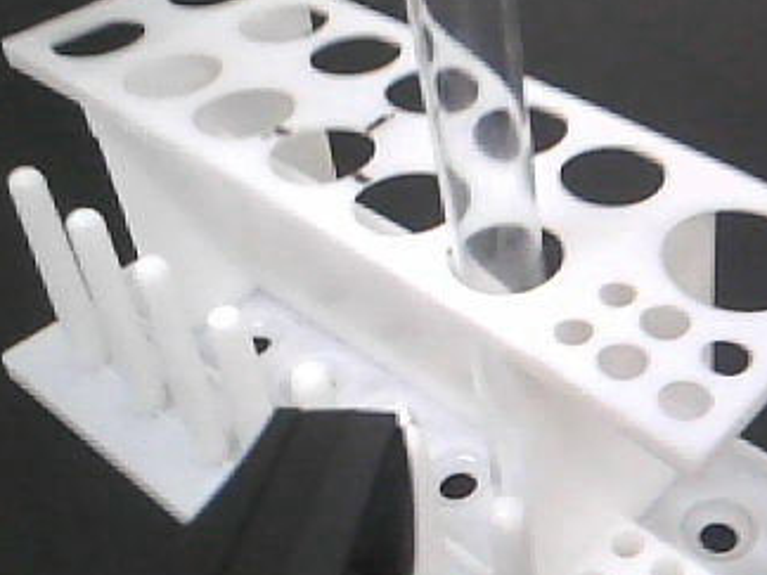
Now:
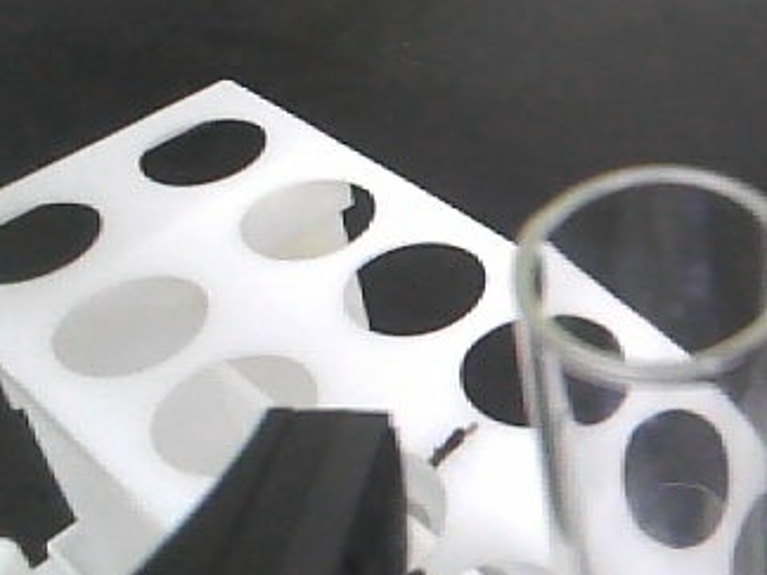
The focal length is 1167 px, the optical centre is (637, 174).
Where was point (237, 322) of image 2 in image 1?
[242, 73]
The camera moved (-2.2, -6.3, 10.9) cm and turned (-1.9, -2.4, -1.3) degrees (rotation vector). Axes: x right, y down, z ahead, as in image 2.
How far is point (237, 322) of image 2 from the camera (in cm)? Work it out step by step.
In image 1: (242, 73)
Lens distortion: small
With the camera's turn undone = (242, 73) rotated by (1.9, 2.4, 1.3) degrees = (297, 27)
Shift in y = 27 - 322 = -295 px
Pixels from centre = 27 - 174 = -147 px
Depth = (focal length * move down - pixels from centre * move ahead) / shift = (1167 * (-6.3) - (-147) * 10.9) / (-295) = (-7352.1 - (-1602.3)) / (-295) = -5749.8 / (-295) = 19.5 cm
